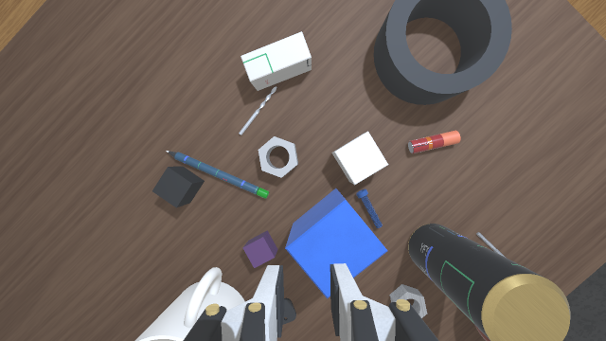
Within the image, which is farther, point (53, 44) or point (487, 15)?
point (53, 44)

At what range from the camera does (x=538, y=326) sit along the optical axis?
15.6 centimetres

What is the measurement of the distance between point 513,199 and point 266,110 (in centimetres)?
29.1

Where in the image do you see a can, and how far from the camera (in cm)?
(490, 287), 16.2 cm

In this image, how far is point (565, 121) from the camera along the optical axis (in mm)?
278

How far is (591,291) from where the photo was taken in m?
0.513

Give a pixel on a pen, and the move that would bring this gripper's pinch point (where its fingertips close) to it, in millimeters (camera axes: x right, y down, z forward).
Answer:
(220, 174), offset (-94, -54, 156)

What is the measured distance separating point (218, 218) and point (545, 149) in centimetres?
37.2

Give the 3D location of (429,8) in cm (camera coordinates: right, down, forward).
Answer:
(12.8, -16.5, 26.1)

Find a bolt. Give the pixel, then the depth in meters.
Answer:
(369, 207), 0.281 meters

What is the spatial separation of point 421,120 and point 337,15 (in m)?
0.148

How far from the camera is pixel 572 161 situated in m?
0.280

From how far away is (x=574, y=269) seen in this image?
0.285m

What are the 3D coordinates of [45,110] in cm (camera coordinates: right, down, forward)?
(-30.0, -7.0, 30.0)

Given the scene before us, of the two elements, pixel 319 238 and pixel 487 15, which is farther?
pixel 487 15

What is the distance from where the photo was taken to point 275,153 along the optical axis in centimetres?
29.2

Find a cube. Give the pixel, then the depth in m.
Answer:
(260, 249), 0.272 m

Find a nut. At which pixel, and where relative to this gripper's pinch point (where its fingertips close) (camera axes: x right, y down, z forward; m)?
(266, 156), offset (-0.041, -0.074, 0.144)

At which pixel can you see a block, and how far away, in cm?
(332, 241), 20.7 cm

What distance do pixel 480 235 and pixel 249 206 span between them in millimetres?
259

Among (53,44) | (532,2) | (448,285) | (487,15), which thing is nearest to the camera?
(448,285)

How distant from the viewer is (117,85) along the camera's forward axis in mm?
296

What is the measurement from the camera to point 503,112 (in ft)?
0.920
